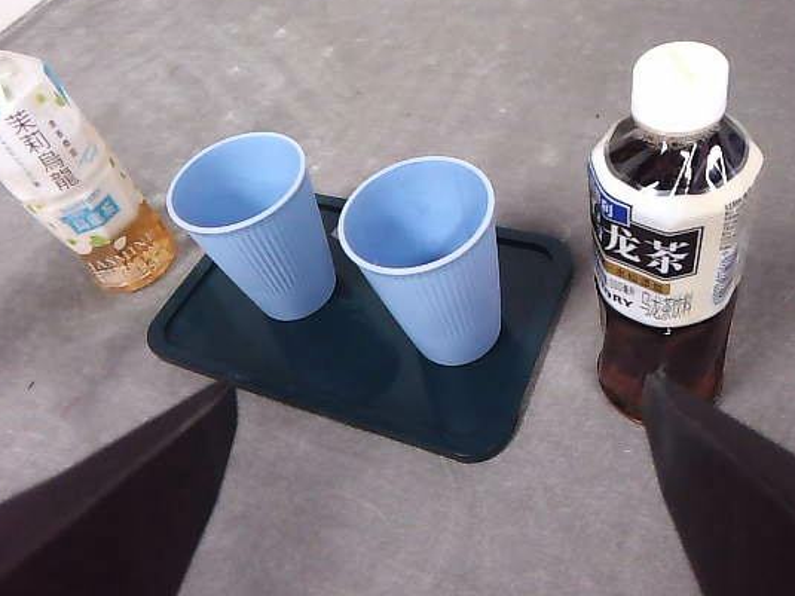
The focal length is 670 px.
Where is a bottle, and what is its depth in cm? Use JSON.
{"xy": [20, 121], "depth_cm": 38.0}
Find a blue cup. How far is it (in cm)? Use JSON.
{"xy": [241, 198], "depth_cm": 42.9}
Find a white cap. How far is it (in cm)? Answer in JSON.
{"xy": [681, 76], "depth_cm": 22.4}
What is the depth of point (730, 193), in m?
0.232
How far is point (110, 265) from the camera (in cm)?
47.3
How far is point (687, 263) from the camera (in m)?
0.252
